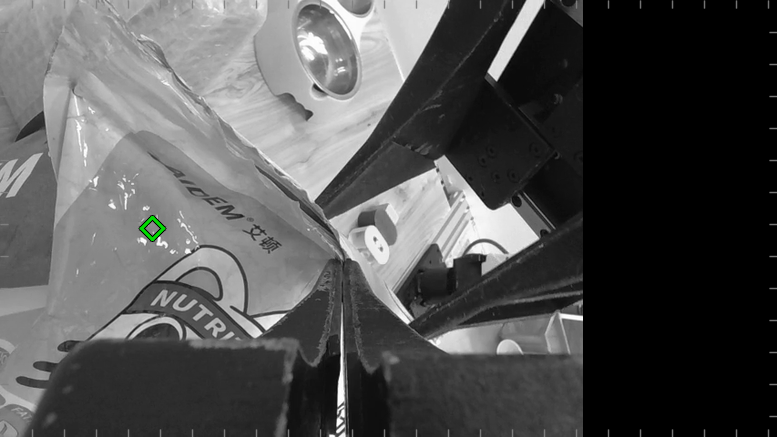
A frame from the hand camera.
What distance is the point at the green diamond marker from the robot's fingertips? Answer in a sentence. It's 7.4 cm.
